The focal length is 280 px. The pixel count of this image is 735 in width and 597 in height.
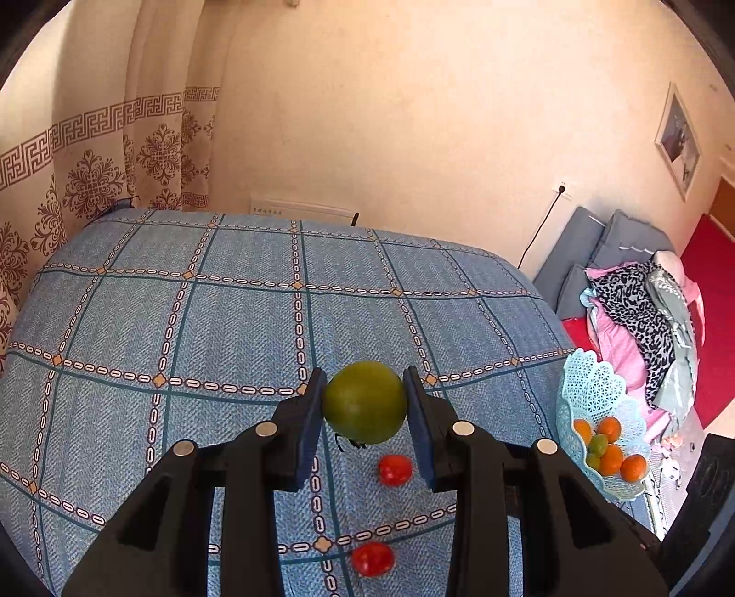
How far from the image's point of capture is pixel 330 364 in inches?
9.95

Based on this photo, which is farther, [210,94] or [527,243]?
[527,243]

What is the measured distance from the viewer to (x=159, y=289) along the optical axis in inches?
9.44

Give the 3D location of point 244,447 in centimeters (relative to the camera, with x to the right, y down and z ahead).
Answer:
(-3.4, 4.1, 6.8)

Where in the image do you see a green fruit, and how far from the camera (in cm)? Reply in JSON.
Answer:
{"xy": [365, 402], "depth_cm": 10.3}

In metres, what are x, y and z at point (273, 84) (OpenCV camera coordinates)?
(-0.299, -0.714, 0.680)

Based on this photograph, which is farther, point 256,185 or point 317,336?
point 256,185

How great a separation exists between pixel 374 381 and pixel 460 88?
3.568 ft

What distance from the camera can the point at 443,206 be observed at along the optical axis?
43.21 inches

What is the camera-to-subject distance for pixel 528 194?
3.559 ft

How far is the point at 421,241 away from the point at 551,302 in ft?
4.182

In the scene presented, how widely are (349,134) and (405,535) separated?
1.032 m

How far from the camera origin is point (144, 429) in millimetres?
150

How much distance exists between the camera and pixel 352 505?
0.169m

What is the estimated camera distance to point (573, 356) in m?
0.282

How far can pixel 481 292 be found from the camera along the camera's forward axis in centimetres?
40.9

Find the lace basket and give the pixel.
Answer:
[592, 381]

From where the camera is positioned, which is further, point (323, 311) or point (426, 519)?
point (323, 311)

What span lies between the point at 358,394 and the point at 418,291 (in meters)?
0.286

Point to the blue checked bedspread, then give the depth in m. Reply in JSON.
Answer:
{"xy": [183, 322], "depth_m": 0.226}
